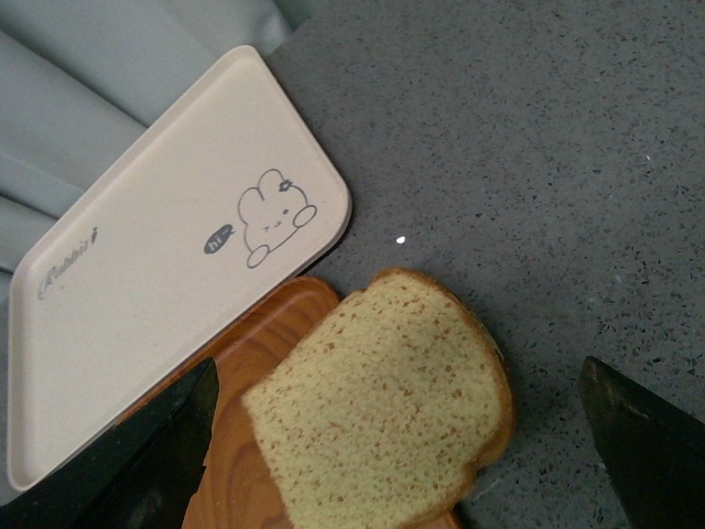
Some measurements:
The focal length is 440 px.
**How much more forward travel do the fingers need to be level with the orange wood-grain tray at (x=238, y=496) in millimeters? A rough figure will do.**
85

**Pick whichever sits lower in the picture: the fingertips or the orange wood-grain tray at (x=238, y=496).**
the orange wood-grain tray at (x=238, y=496)

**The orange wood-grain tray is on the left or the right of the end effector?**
left

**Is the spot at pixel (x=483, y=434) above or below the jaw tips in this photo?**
below

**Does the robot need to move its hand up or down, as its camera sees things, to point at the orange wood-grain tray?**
down

